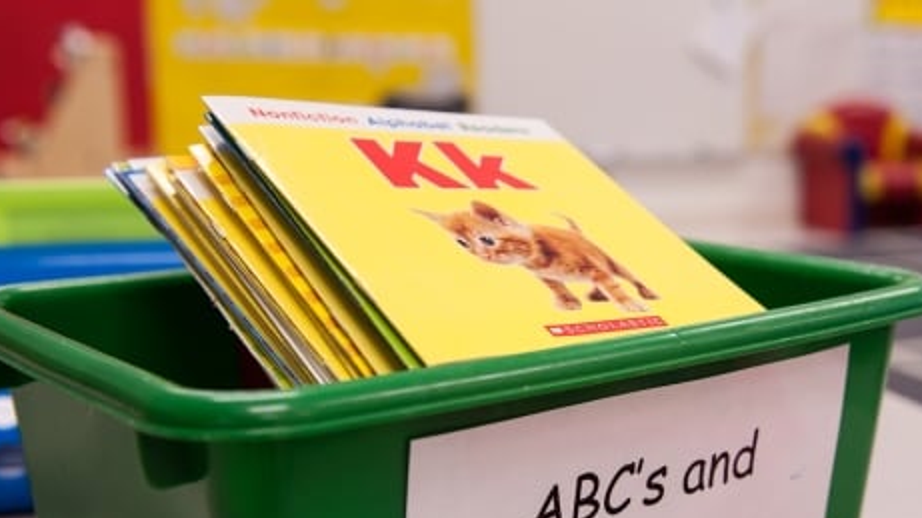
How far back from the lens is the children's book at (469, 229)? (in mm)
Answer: The children's book at (469, 229) has a depth from the camera of 570 mm.
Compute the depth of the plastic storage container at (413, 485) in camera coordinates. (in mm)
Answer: The range from the camera to the plastic storage container at (413, 485) is 499 mm.
